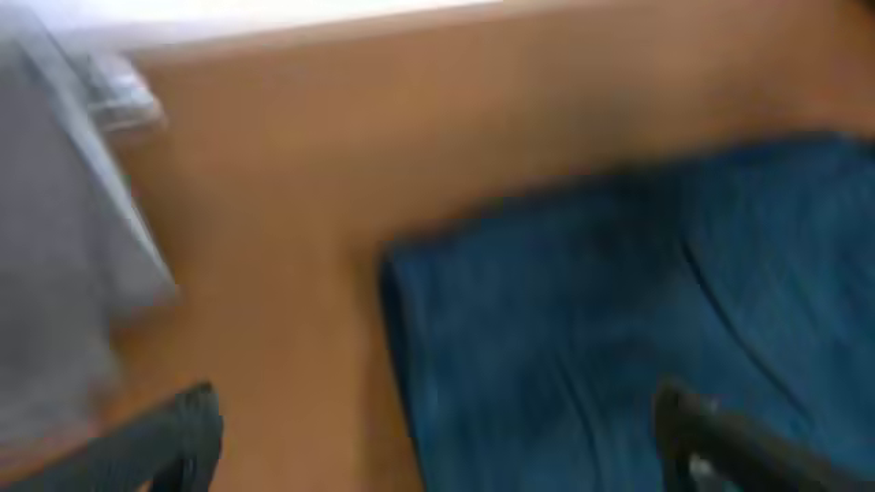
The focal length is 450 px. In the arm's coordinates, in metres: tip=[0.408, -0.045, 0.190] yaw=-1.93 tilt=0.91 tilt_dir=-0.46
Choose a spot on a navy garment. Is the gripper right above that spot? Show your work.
Navy garment: at (681, 271)
Where the gripper would land: (394, 439)
Offset right in the picture ~ 0.210 m
Offset up in the picture ~ 0.120 m
Picture right, in the arm's axes = (cos(yaw), sin(yaw)) = (cos(-1.93), sin(-1.93)) = (-0.352, -0.936)
Picture up, in the arm's axes = (-sin(yaw), cos(yaw)) = (0.936, -0.352)
Move = offset right * picture right + offset up * picture up = 0.210 * (-0.352, -0.936) + 0.120 * (0.936, -0.352) = (0.038, -0.239) m
Target = tip + move = (0.408, -0.045) + (0.038, -0.239) = (0.446, -0.284) m
Distance to move = sqrt(0.038**2 + (-0.239)**2) = 0.242 m
Lined up (within 0.02 m)? 0.242 >= 0.02, so no
